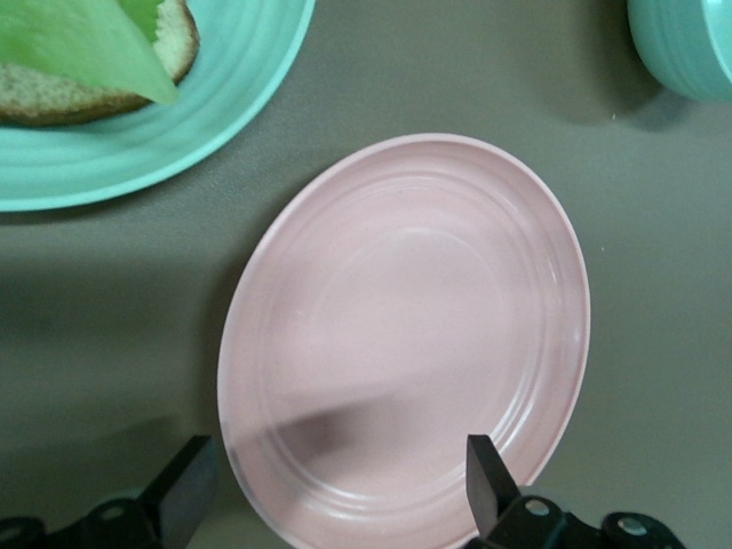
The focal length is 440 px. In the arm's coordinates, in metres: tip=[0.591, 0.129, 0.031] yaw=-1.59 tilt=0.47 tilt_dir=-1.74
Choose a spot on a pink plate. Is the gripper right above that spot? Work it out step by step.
Pink plate: pixel (407, 317)
Where the gripper would land: (309, 409)
Error right in the picture ~ 0.052 m
Error up in the picture ~ 0.035 m
Picture right, in the arm's axes = (cos(yaw), sin(yaw)) = (cos(-1.59), sin(-1.59)) = (-0.019, -1.000)
Picture up, in the arm's axes = (-sin(yaw), cos(yaw)) = (1.000, -0.019)
Move = error right * picture right + error up * picture up = 0.052 * (-0.019, -1.000) + 0.035 * (1.000, -0.019) = (0.034, -0.053) m
Goal = tip + move = (0.591, 0.129) + (0.034, -0.053) = (0.625, 0.076) m
Length of the move = sqrt(0.034**2 + (-0.053)**2) = 0.063 m
Lined up (within 0.02 m)? 0.063 >= 0.02, so no
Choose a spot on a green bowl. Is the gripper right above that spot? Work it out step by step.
Green bowl: pixel (682, 37)
Where the gripper would land: (309, 409)
Error right in the picture ~ 0.193 m
Error up in the picture ~ 0.171 m
Picture right, in the arm's axes = (cos(yaw), sin(yaw)) = (cos(-1.59), sin(-1.59)) = (-0.019, -1.000)
Picture up, in the arm's axes = (-sin(yaw), cos(yaw)) = (1.000, -0.019)
Move = error right * picture right + error up * picture up = 0.193 * (-0.019, -1.000) + 0.171 * (1.000, -0.019) = (0.167, -0.196) m
Goal = tip + move = (0.591, 0.129) + (0.167, -0.196) = (0.758, -0.067) m
Length of the move = sqrt(0.167**2 + (-0.196)**2) = 0.257 m
Lined up (within 0.02 m)? 0.257 >= 0.02, so no
